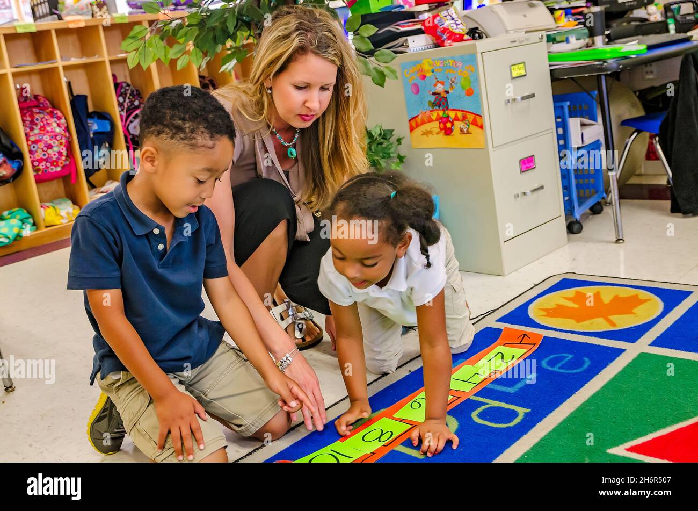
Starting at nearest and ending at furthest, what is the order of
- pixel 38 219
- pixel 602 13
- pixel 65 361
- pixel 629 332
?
pixel 629 332, pixel 65 361, pixel 602 13, pixel 38 219

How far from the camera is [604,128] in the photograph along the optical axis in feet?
7.52

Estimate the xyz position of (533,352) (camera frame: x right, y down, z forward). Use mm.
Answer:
(439, 230, 1598)

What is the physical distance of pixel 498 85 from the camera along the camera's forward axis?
85.0 inches

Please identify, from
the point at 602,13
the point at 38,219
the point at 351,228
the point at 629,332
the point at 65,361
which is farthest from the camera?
the point at 38,219

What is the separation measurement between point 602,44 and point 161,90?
1988 mm

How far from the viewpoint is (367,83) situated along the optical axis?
243 centimetres

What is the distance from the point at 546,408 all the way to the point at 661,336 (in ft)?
1.44

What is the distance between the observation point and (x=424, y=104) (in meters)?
2.28

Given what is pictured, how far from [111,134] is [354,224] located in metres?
3.02

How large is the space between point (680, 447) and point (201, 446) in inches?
32.4

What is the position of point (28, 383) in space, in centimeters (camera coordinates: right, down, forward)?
(-87, 35, 183)

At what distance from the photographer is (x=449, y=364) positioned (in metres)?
1.29

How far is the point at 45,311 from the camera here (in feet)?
7.95

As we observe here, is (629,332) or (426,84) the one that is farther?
(426,84)

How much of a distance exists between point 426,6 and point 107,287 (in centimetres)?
190

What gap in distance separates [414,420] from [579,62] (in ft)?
4.95

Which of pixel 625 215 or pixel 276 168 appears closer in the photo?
pixel 276 168

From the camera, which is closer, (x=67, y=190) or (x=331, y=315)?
(x=331, y=315)

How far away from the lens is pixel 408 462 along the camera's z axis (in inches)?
47.8

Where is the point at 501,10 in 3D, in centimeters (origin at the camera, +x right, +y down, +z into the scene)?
(57, -91, 249)

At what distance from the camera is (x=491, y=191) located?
2184mm

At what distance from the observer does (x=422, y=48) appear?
229 centimetres
